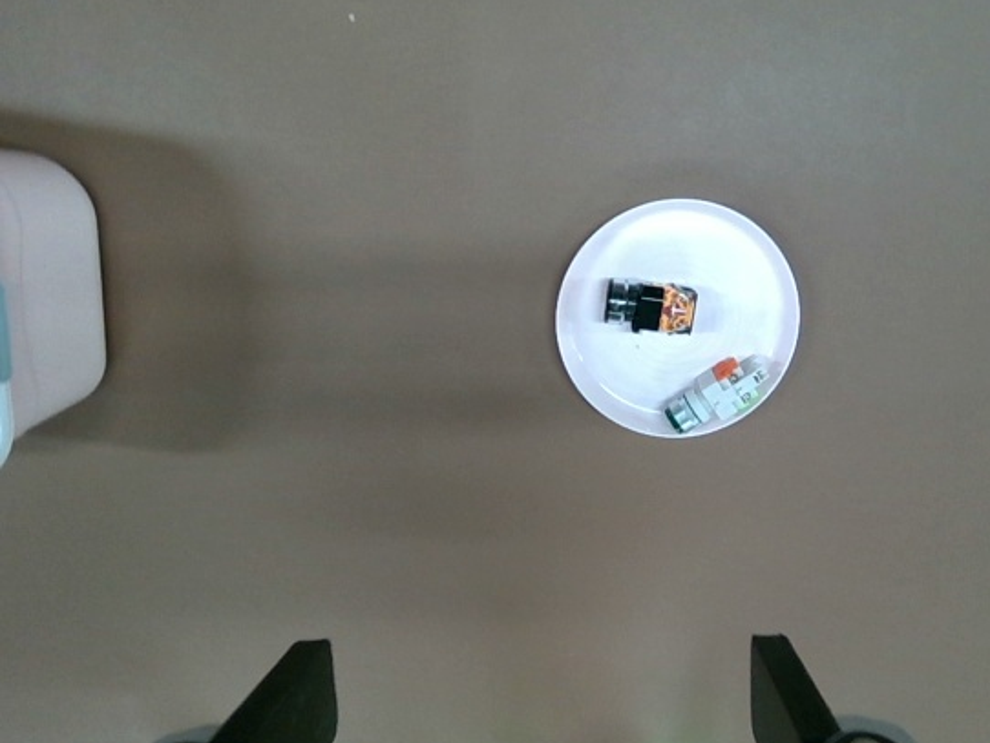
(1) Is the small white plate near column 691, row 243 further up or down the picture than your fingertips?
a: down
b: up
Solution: b
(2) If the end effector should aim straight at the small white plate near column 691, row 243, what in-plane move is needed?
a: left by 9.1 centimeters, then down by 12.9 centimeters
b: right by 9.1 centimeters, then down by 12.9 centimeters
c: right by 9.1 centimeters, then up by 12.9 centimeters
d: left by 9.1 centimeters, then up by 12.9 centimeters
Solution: c
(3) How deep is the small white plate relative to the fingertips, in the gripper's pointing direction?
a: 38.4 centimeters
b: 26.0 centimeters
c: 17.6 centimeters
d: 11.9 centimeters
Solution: a
